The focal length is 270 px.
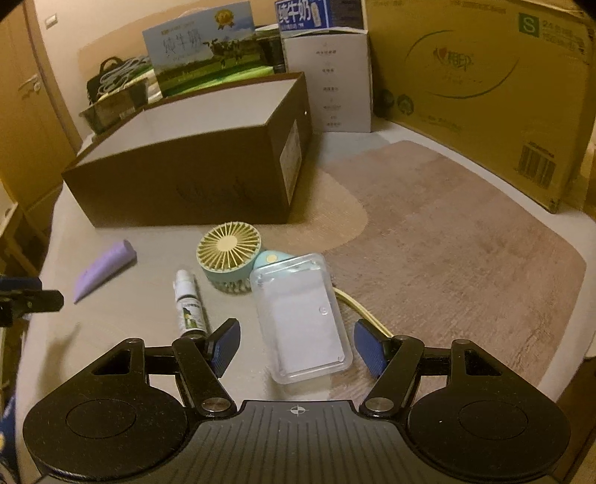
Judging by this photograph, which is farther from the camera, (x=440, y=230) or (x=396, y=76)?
(x=396, y=76)

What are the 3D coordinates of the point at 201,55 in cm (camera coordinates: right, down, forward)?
(-23.3, -49.8, 52.5)

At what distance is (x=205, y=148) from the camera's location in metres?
0.25

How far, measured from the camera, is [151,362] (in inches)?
3.18

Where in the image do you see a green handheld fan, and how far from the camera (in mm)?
[229, 253], 249 mm

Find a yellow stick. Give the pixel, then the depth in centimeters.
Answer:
(357, 303), 22.4 centimeters

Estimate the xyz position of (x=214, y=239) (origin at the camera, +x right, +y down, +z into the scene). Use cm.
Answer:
(-7.9, -1.7, 26.1)

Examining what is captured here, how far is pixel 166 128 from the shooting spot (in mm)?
485

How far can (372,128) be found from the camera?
46.1cm

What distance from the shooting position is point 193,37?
1.582 ft

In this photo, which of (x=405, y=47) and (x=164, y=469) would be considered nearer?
(x=164, y=469)

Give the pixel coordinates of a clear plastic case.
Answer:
[300,319]

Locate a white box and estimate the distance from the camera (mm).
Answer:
(330, 82), 391 mm

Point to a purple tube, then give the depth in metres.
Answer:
(102, 269), 0.285 metres

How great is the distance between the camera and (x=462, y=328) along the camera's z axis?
197 mm

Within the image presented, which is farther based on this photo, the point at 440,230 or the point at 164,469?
the point at 440,230

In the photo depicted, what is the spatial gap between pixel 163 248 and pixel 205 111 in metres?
0.29

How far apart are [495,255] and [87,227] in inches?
23.64

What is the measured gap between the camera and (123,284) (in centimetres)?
28.7

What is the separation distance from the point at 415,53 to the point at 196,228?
43.2 centimetres

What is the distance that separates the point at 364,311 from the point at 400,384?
0.16 metres

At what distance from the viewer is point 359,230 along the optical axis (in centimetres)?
29.0

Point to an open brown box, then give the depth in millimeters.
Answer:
(186, 185), 286 millimeters
